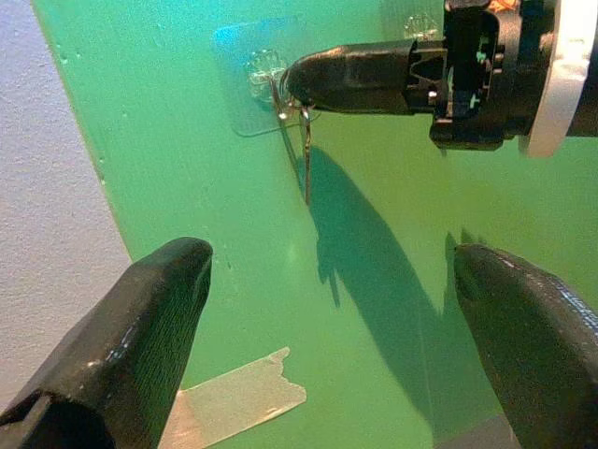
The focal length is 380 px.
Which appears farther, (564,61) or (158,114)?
(158,114)

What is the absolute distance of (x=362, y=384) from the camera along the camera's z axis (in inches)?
10.85

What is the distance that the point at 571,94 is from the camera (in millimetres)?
116

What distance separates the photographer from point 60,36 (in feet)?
0.58

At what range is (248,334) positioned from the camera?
23.8 centimetres

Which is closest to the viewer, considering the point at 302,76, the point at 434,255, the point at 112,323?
the point at 112,323

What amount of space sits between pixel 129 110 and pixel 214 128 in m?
0.04

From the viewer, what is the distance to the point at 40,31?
17.8 centimetres

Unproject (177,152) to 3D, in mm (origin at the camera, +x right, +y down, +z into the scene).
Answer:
(-65, -37, 200)

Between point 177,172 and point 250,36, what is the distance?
0.08 m

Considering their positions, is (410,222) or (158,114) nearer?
(158,114)

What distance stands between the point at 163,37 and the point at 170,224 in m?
0.09

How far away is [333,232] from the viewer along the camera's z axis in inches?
9.35

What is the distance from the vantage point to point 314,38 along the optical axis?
20.7 centimetres

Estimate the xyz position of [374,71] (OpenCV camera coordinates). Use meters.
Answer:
(0.028, -0.059, 0.148)

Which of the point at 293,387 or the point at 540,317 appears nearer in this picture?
the point at 540,317

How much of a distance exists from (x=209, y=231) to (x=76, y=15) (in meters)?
0.12

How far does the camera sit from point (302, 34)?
0.20m

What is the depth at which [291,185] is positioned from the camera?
222 mm

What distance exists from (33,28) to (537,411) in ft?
0.78

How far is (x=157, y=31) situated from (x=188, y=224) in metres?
0.10

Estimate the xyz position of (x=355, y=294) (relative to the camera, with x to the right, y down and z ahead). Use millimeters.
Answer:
(36, 47, 254)

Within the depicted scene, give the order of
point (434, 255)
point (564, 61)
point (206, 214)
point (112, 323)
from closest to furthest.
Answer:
point (112, 323), point (564, 61), point (206, 214), point (434, 255)
